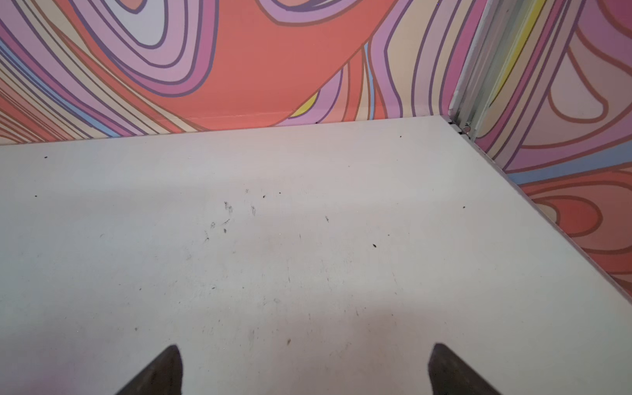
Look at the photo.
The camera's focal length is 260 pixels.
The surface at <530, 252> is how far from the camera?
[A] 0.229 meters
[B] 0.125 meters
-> [A]
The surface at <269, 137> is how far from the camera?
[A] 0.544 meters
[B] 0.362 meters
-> [B]
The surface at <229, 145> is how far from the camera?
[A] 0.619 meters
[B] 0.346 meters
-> [B]
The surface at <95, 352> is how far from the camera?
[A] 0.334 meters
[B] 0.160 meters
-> [B]
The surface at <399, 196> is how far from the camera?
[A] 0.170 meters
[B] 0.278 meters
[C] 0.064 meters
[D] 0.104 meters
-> [B]
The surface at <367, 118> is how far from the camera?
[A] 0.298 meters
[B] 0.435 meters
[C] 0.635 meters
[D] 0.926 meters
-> [B]
